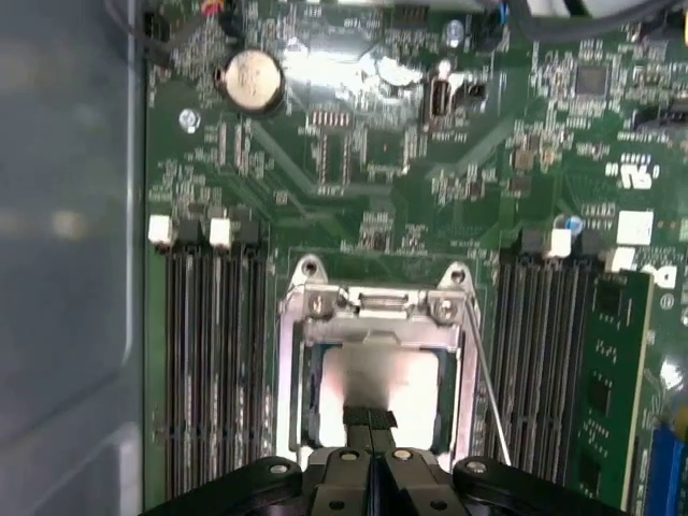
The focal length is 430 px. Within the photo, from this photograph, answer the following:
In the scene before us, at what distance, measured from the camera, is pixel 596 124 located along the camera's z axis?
159 mm

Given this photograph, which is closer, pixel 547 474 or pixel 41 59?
pixel 41 59

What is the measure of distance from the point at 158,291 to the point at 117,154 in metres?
0.052

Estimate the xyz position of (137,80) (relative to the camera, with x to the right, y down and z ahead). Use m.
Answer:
(-0.075, -0.067, 0.153)

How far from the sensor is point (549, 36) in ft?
0.473

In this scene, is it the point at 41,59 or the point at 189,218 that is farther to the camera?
the point at 189,218

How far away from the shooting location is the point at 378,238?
0.534 ft

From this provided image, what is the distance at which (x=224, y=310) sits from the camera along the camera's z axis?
163 mm

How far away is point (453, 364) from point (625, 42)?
0.137 m

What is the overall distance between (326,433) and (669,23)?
0.191 meters

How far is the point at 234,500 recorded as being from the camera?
92mm

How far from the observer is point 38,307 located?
11.1 centimetres

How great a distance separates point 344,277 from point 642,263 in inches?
4.58

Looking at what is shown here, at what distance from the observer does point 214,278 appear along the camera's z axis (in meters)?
0.161

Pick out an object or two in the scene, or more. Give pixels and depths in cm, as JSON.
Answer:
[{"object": "socket", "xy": [288, 376], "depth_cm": 16.5}]

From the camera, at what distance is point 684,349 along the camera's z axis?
16.7 centimetres

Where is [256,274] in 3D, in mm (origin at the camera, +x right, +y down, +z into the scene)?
(-33, 4, 162)

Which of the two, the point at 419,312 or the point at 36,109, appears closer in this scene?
the point at 36,109
